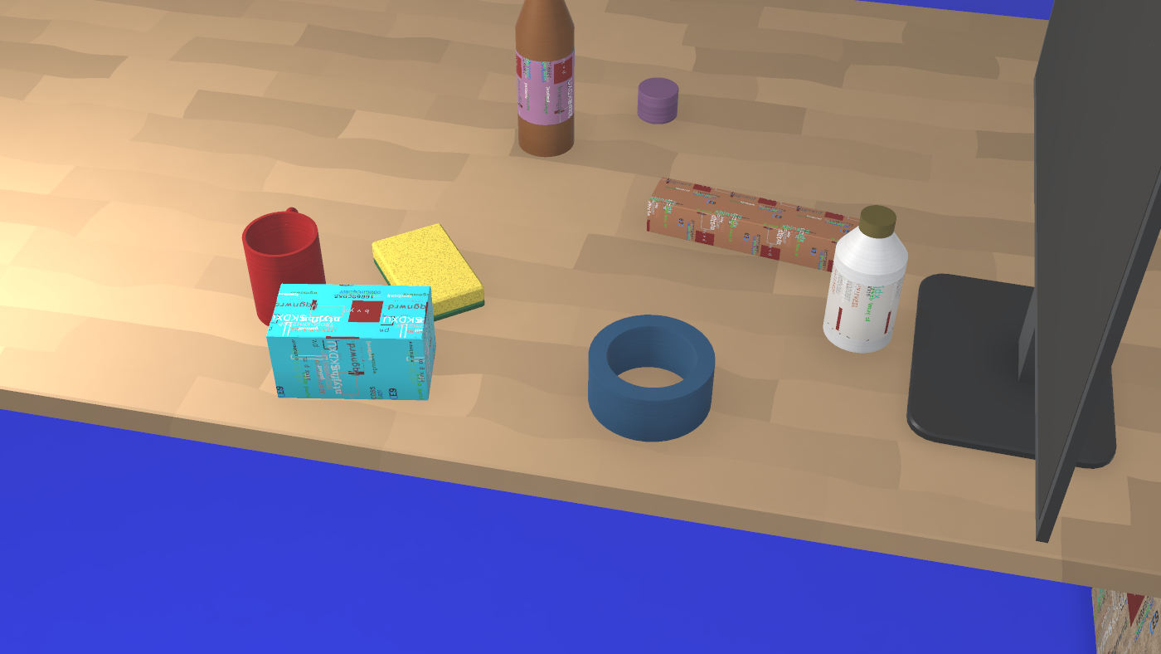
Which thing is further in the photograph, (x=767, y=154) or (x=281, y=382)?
(x=767, y=154)

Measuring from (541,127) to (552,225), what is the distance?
12.6 cm

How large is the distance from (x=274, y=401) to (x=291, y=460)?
3.936 ft

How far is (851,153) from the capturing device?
1458mm

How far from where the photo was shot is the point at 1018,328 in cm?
123.4

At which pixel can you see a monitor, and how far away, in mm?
(1073, 264), 942 mm

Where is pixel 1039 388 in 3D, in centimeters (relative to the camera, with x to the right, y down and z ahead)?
(33.5, 4.5, 99.9)

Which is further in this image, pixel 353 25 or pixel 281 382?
pixel 353 25

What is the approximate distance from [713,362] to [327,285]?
0.34 meters

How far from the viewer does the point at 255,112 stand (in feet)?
4.96

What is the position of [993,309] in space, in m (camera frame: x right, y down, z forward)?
(0.378, -0.016, 1.252)

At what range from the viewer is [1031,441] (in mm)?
1128

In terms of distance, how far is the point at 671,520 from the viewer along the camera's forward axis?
88.27 inches

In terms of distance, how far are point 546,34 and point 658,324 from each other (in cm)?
35.3

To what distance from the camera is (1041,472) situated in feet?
3.06

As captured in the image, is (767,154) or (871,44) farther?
(871,44)

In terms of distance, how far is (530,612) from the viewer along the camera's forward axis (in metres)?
2.10

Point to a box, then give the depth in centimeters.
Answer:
(746, 223), 130.5 centimeters

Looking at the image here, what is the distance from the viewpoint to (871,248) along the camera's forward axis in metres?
1.16
